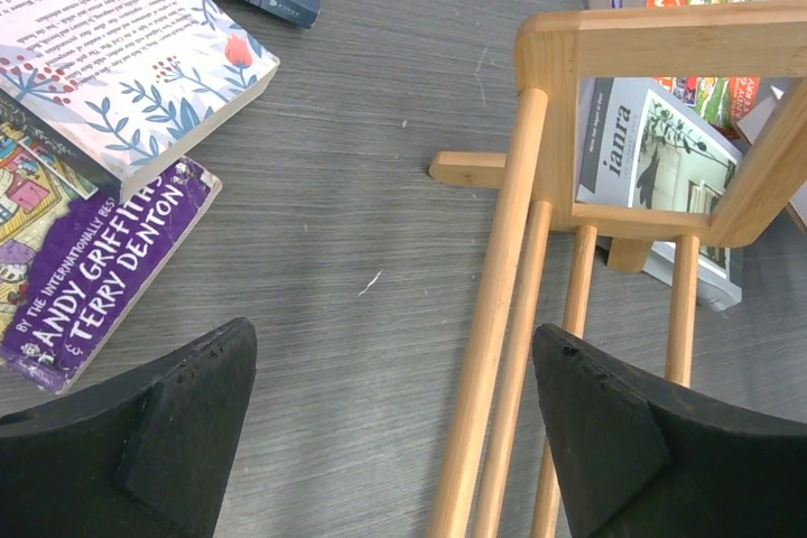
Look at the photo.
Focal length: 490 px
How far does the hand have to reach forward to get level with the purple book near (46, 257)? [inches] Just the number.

2.7

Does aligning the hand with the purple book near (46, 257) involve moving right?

nope

